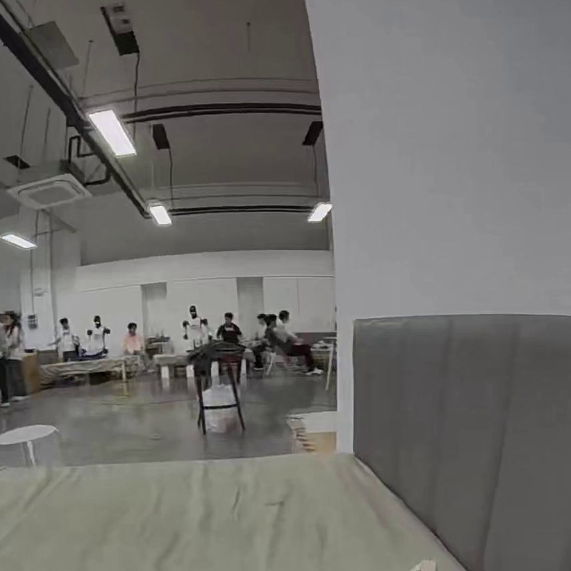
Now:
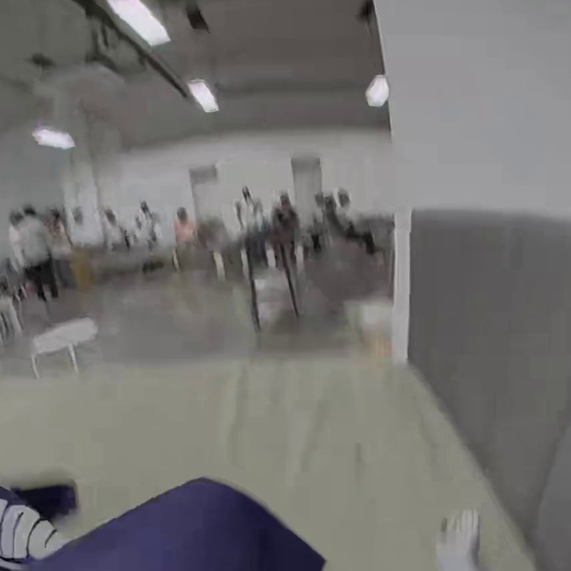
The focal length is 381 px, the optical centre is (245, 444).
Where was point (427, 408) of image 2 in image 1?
[375, 491]
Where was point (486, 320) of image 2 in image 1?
[422, 404]
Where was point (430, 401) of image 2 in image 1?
[377, 485]
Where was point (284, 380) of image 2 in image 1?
[243, 476]
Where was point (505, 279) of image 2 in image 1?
[436, 367]
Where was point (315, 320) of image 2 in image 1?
[259, 429]
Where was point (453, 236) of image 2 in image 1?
[391, 337]
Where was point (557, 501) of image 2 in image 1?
[501, 535]
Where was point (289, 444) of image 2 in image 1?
[255, 526]
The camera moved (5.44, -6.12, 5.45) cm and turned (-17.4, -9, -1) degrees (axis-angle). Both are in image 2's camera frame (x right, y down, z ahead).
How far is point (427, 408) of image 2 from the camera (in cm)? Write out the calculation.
In image 1: (375, 491)
Lens distortion: too large to triangulate
Depth ≈ 73.4 cm
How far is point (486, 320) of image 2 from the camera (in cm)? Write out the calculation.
In image 1: (422, 404)
Lens distortion: too large to triangulate
Depth ≈ 48.4 cm
